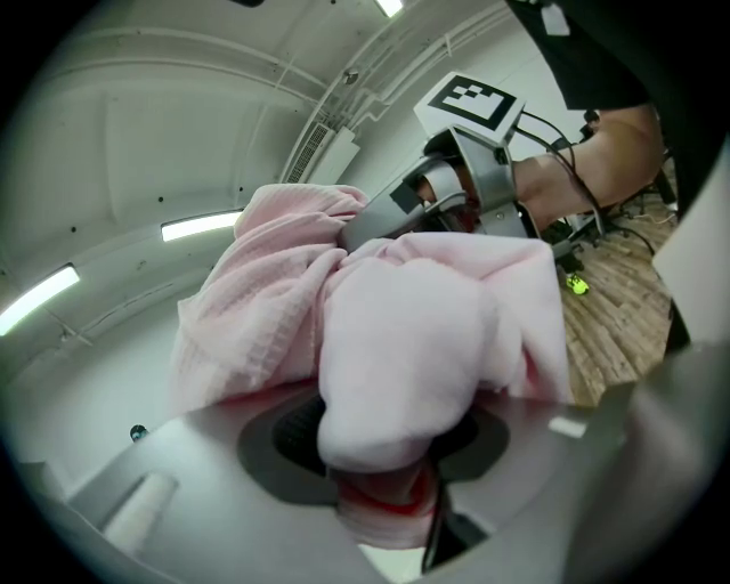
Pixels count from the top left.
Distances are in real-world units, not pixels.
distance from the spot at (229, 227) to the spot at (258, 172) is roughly 0.93 m
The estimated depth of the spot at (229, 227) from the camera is 2.10 m.
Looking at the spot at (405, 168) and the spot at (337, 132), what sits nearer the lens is the spot at (337, 132).
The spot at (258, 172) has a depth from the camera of 1.83 m.
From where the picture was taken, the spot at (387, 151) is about 1.99 m away.
